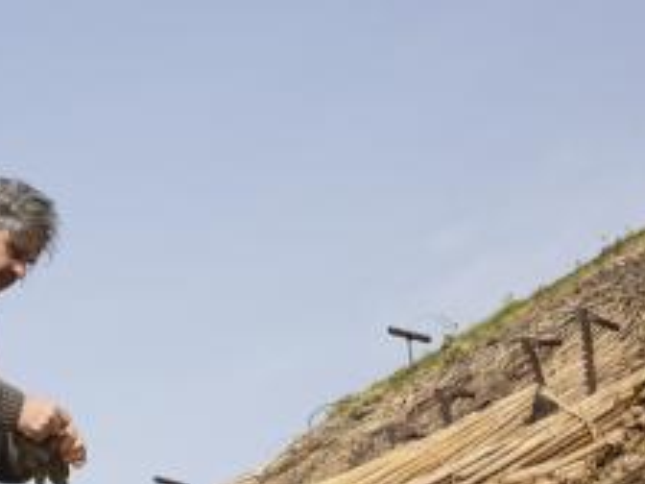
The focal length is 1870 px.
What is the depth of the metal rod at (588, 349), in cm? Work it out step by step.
Opposite edges: (615, 321), (587, 394)
Actual size ≈ 21.9 cm
Size in pixels = √((615 - 587)² + (394 - 321)²) = 78 px
Depth = focal length · actual size / size in pixels = 1870 · 21.9 / 78 = 525.0 cm
